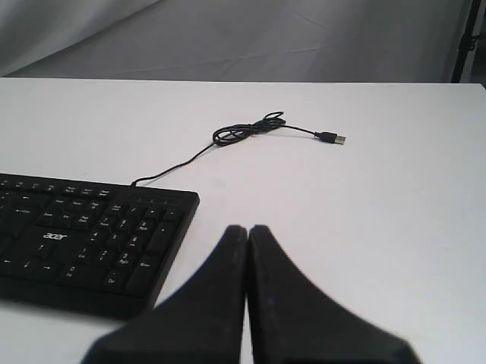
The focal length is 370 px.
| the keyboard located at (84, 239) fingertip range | 10 inches |
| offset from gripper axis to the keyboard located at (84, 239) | 5 inches left / 4 inches down |
